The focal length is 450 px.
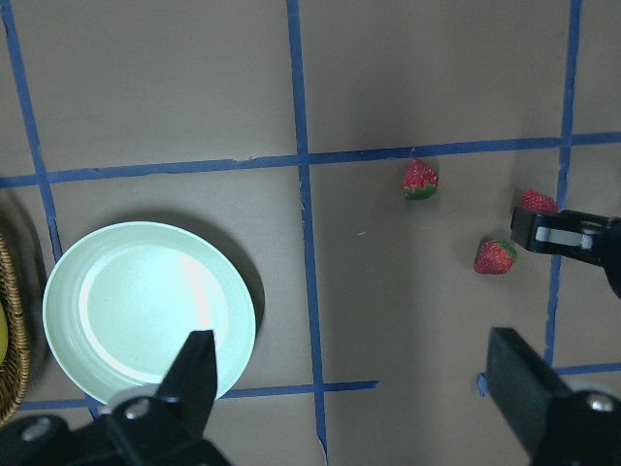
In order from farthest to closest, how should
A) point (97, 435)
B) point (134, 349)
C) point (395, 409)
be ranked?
point (395, 409) → point (134, 349) → point (97, 435)

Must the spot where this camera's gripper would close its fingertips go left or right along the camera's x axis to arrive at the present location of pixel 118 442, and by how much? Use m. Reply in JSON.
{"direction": "left", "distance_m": 0.051}

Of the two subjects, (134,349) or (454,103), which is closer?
(454,103)

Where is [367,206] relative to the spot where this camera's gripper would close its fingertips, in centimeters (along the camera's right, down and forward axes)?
(3.4, -6.2, 26.1)

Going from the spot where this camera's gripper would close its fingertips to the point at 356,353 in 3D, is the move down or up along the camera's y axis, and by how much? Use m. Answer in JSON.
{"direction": "down", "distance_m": 0.085}

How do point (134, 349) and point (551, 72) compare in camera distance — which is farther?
point (134, 349)

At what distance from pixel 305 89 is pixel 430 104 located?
0.110 meters

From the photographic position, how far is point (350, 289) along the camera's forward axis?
1.448 ft

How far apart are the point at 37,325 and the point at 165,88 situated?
10.48 inches

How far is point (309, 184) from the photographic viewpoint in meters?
0.415

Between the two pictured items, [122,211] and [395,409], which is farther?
[395,409]

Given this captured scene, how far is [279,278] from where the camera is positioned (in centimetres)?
43.7

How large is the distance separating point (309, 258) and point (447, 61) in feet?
0.702

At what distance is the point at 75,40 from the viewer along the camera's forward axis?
38.0cm

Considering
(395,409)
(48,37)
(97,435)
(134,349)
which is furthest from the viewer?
(395,409)

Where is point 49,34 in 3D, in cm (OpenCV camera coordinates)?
(-22.6, -16.6, 37.9)

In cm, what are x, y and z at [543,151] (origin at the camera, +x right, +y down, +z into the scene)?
(20.4, -7.2, 41.0)

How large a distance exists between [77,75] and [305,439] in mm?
416

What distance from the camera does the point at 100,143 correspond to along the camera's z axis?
40.2 cm

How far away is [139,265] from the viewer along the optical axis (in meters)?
0.425

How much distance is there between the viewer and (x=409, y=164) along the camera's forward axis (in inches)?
15.83

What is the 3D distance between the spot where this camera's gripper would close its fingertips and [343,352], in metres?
0.311

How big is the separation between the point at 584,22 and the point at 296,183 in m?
0.282

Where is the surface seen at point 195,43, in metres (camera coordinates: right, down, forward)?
(-0.104, -0.159, 0.382)

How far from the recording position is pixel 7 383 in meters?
0.437

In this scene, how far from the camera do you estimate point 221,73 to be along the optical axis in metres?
0.389

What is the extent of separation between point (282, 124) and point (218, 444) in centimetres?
34.0
